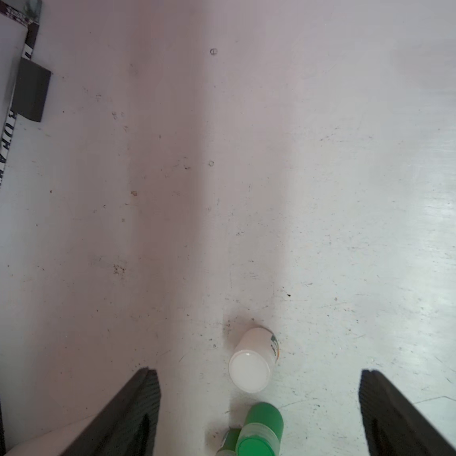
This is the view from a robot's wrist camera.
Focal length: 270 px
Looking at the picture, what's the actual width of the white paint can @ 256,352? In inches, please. The real-world width of the white paint can @ 256,352 is close to 1.2 inches.
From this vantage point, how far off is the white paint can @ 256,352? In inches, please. The camera's distance to the white paint can @ 256,352 comes out to 7.5 inches.
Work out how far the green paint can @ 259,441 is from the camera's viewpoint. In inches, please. The camera is separated from the green paint can @ 259,441 by 7.9 inches.
